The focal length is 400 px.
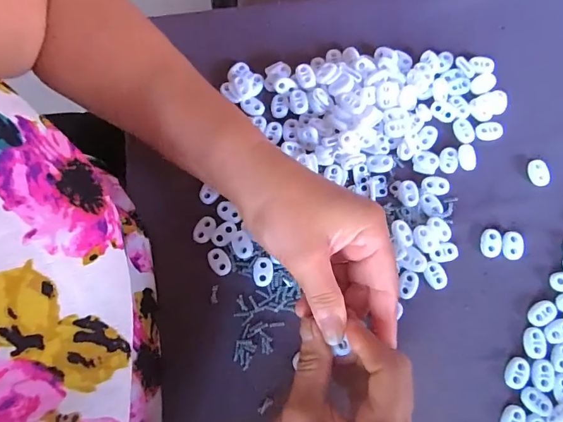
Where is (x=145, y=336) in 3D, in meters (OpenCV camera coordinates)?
(-0.095, 0.088, 0.287)

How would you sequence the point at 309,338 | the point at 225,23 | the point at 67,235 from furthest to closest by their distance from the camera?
the point at 225,23 > the point at 309,338 > the point at 67,235

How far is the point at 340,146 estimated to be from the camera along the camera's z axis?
1.101 feet

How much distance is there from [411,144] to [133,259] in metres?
0.243

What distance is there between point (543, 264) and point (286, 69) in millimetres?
270

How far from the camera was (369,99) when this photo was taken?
1.139ft

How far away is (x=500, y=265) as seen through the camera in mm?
318

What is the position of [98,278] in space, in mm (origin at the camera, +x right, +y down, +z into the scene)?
(-89, 33, 202)

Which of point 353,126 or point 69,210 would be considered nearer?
point 69,210

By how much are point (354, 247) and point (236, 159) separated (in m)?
0.087

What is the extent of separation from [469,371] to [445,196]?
138 mm

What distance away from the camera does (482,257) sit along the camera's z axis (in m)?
0.321

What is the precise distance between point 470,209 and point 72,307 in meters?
0.294

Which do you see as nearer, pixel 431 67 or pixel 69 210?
pixel 69 210

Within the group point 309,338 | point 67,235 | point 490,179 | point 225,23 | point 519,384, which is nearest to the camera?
point 67,235

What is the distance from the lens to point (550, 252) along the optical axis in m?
0.318

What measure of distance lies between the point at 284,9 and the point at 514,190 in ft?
0.899

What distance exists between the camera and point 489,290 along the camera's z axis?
31.4 centimetres

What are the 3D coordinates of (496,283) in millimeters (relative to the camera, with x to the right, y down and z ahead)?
(171, 58, 314)

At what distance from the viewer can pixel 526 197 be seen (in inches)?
13.05

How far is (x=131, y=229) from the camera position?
1.016 feet

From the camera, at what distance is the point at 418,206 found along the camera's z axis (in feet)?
1.087

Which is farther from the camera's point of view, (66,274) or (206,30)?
(206,30)
